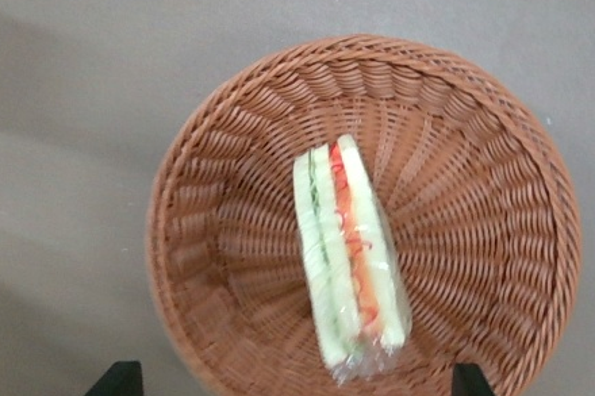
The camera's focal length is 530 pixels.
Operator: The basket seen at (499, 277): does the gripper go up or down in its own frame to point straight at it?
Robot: Down.
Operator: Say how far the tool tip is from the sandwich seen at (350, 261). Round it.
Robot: 15cm.
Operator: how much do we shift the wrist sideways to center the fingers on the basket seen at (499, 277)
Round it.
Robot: Right 13cm.
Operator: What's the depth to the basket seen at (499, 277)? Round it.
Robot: 39cm.
